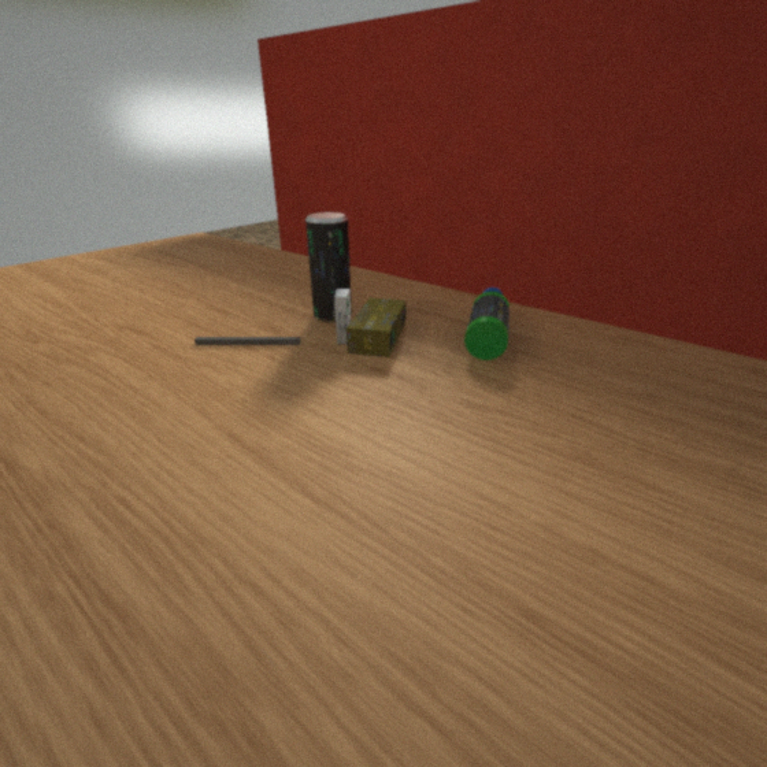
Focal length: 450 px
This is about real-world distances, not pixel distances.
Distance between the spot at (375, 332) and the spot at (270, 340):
0.134 metres
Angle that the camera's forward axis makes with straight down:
60°
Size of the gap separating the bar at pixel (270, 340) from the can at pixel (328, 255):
0.064 metres
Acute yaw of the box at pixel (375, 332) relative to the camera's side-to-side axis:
77°
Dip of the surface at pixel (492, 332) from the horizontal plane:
89°
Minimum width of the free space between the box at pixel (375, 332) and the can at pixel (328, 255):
0.028 metres
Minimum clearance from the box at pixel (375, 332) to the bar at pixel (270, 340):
0.064 metres
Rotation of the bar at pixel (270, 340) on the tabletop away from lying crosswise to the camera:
0°
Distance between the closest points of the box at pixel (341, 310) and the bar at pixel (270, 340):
0.046 metres
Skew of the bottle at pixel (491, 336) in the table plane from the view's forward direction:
15°
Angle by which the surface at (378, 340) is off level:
90°
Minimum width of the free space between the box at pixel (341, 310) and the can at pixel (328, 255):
0.039 metres
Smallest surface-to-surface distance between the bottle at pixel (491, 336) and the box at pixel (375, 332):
0.082 metres
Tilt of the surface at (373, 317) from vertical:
90°
